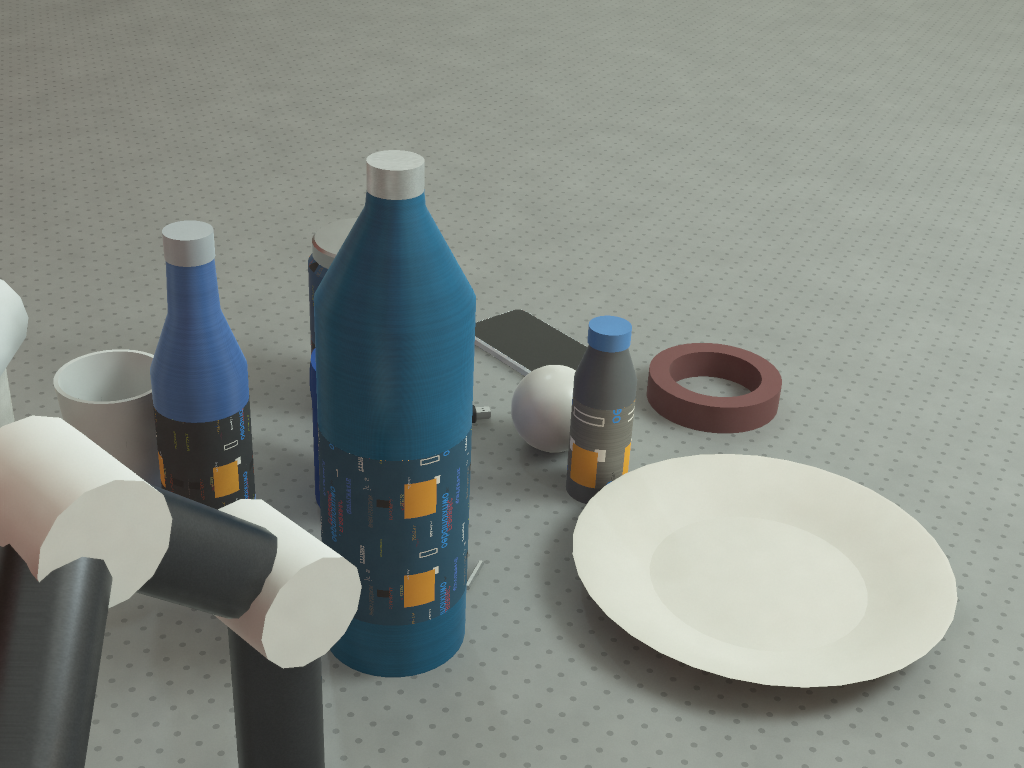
[INFO] closest to lens, the bottle @ x=397, y=424 or the plate @ x=764, y=570: The bottle
[INFO] closest to lens, pixel x=569, y=145 or pixel x=55, y=483: Pixel x=55, y=483
[INFO] closest to lens, pixel x=929, y=222 or pixel x=639, y=303: Pixel x=639, y=303
[INFO] closest to lens, pixel x=582, y=400 or pixel x=83, y=748: Pixel x=83, y=748
[INFO] pixel x=222, y=529 z distance from camera: 54 centimetres
